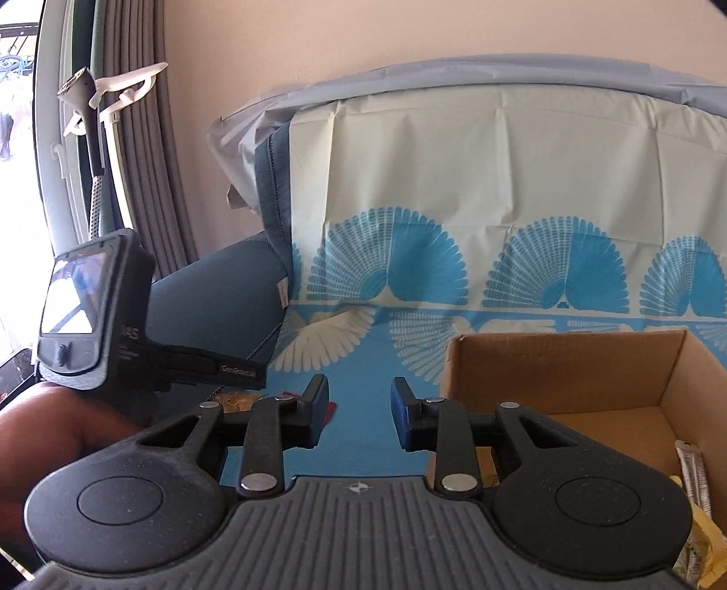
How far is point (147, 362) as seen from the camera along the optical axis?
164 mm

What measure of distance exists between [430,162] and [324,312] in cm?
30.8

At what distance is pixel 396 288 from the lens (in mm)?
537

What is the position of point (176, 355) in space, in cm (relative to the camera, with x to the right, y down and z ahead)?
(-11.0, 3.0, 18.1)

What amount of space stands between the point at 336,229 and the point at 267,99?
40.2cm

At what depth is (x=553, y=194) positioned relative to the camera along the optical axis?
47.0 centimetres

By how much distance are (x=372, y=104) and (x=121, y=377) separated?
0.590 metres

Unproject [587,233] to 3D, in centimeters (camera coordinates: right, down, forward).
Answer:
(37.4, -11.8, 46.0)

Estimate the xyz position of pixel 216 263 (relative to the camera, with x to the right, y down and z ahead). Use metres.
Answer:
(-0.243, -0.070, 0.535)

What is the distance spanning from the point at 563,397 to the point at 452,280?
10.57 inches

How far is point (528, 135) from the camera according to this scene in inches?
18.44

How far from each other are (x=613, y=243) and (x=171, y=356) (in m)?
0.620

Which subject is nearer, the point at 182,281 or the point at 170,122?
the point at 182,281

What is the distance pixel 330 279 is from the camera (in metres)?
0.554

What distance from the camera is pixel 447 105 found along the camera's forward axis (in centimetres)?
50.3

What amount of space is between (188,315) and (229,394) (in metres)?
0.116

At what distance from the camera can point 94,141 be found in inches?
19.95

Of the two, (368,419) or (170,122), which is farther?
(170,122)

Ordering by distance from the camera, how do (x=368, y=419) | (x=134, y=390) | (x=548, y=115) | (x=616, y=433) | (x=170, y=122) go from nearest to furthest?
(x=134, y=390) → (x=616, y=433) → (x=368, y=419) → (x=548, y=115) → (x=170, y=122)

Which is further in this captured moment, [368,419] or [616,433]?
[368,419]

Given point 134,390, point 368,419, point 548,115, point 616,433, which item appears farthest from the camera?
point 548,115

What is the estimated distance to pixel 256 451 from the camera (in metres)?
0.068

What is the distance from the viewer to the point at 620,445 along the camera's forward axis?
0.248 m
